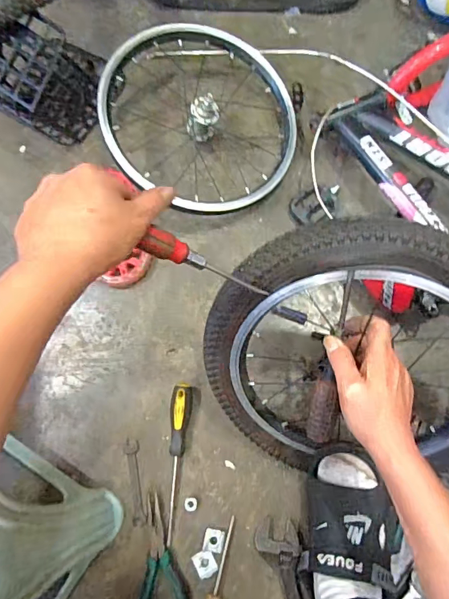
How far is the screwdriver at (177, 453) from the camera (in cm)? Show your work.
Edge pixels: (176, 385), (170, 547)
Real size across the view ≈ 23.6 cm
Size in the image = sqrt((176 - 170)^2 + (547 - 385)^2) = 162 px
Focal length ≈ 440 px
Distance from the camera = focal length * real size / size in the image = 440 * 23.6 / 162 = 64.1 cm
